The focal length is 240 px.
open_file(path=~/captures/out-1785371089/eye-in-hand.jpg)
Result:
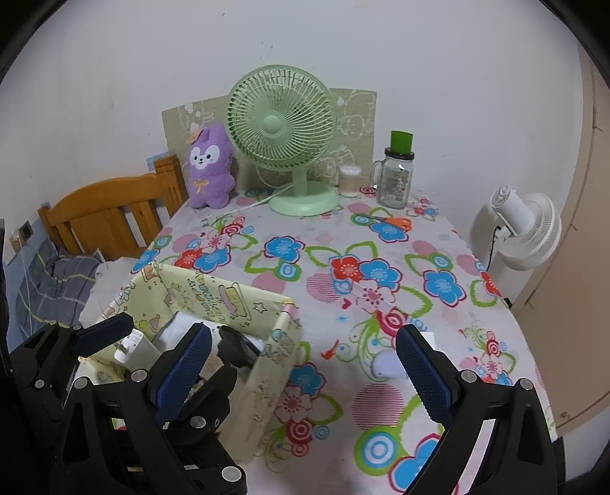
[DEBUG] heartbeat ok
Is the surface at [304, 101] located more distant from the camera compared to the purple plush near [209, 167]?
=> no
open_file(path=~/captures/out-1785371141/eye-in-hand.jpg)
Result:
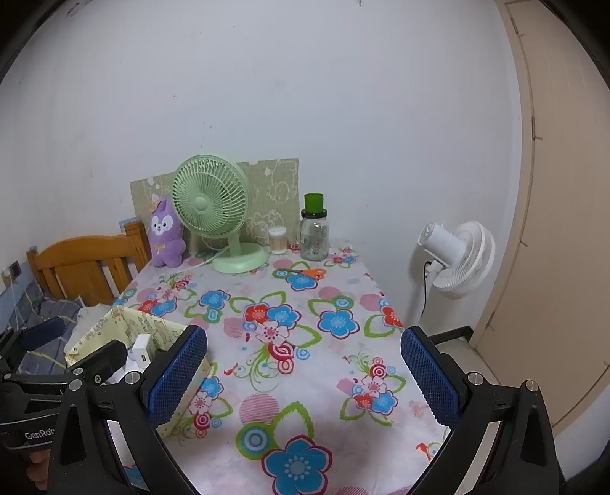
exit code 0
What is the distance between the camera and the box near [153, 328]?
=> The camera is separated from the box near [153, 328] by 31.9 cm.
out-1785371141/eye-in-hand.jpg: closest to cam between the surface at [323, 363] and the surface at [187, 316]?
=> Between the surface at [323, 363] and the surface at [187, 316], the one closer to the camera is the surface at [323, 363].
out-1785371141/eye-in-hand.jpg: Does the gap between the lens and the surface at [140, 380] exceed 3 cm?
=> yes
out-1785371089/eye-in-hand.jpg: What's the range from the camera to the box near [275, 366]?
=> Seen from the camera, the box near [275, 366] lies at a depth of 17.6 cm.
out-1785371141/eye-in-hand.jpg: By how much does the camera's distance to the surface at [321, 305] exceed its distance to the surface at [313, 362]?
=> Seen from the camera, the surface at [321, 305] lies further off than the surface at [313, 362] by about 13.1 cm.
